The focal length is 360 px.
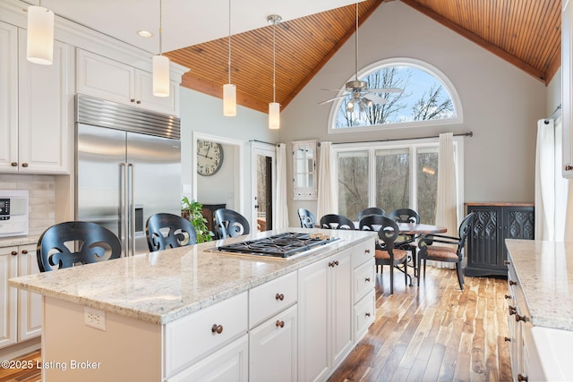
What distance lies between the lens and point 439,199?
5.72 m

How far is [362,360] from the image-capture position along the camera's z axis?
2607 mm

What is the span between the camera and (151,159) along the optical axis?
147 inches

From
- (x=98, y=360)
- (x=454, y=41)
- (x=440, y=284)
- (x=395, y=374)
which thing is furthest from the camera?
(x=454, y=41)

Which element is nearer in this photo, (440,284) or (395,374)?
(395,374)

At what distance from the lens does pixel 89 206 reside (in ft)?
10.4

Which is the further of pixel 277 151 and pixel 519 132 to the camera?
pixel 277 151

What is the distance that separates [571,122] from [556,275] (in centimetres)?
78

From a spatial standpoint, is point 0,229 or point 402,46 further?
point 402,46

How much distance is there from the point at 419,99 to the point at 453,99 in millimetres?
544

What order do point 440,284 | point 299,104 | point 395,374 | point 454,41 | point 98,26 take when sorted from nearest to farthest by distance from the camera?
point 395,374, point 98,26, point 440,284, point 454,41, point 299,104

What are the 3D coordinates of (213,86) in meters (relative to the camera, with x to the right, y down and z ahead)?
(-1.11, -1.60, 5.52)

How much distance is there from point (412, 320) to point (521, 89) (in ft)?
13.1

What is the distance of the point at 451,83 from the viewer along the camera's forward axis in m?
5.76

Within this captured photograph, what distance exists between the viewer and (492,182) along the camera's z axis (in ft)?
18.0

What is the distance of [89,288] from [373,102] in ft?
12.0

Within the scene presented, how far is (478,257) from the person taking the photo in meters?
5.09

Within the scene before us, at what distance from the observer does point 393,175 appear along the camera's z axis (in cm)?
630

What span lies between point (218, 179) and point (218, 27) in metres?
4.36

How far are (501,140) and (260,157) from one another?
4297 millimetres

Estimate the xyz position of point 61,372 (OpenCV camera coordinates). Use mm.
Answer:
(-835, 674, 1339)

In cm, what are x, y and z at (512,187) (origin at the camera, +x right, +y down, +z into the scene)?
(336, -5, 537)

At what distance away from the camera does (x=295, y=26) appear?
17.5 ft
